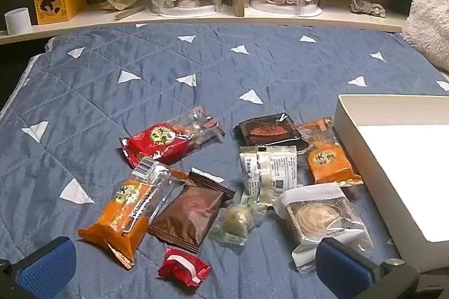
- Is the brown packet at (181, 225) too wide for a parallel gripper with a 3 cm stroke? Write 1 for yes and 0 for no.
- 1
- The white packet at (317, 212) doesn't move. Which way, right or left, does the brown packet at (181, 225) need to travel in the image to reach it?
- Right.
